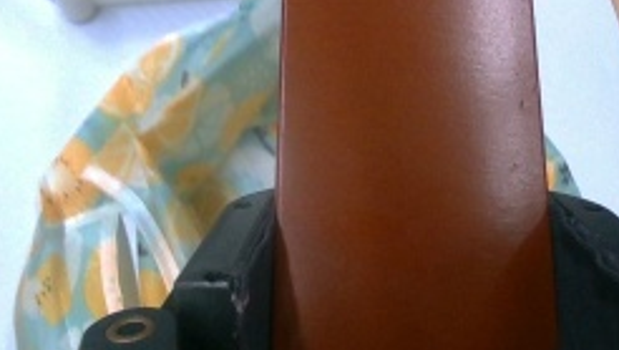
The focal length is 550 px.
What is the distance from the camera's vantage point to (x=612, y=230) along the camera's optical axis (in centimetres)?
7.9

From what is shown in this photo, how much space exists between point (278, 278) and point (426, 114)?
3.9cm

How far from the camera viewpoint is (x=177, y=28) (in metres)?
0.307

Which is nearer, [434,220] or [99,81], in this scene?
[434,220]

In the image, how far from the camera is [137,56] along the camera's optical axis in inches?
11.77

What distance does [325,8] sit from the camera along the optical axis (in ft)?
0.344

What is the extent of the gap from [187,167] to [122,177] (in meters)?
0.031

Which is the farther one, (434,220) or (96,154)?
(96,154)

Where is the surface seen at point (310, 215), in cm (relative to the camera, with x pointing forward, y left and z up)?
(9.3, 0.0, -0.7)

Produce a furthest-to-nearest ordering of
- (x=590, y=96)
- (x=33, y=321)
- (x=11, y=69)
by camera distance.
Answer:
(x=590, y=96) → (x=11, y=69) → (x=33, y=321)

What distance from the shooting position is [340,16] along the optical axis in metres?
0.104

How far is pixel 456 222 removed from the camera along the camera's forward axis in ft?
0.298

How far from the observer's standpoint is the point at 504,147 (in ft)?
0.307

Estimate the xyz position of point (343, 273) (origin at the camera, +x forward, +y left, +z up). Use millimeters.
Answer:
(90, -6, -16)

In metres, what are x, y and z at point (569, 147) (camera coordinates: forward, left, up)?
(0.323, -0.159, 0.017)

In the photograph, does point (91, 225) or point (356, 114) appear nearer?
point (356, 114)

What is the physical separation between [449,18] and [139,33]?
0.236m

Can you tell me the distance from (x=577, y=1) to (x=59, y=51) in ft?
1.045

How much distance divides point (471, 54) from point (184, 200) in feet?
0.615

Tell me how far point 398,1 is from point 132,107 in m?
0.202

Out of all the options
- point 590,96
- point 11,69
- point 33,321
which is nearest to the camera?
point 33,321

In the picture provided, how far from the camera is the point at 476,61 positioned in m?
0.099

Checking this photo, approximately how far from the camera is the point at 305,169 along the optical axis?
95 mm
